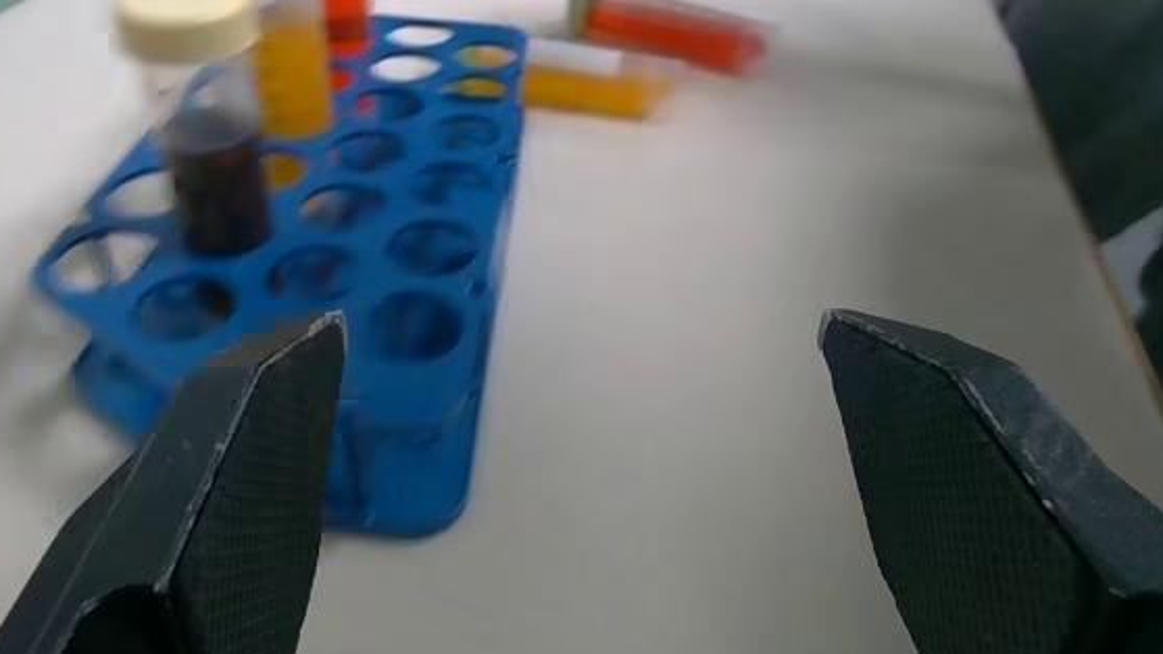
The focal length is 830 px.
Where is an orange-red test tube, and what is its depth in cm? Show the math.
Location: (613, 15)
Opposite edges: (570, 1), (760, 57)
Size in pixels = √((760 - 570)² + (57 - 1)²) = 198 px
Actual size ≈ 11.2 cm
Distance from the camera = focal length × actual size / size in pixels = 830 × 11.2 / 198 = 46.9 cm
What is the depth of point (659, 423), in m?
0.26
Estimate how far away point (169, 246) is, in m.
0.25
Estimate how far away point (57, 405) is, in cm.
25.4
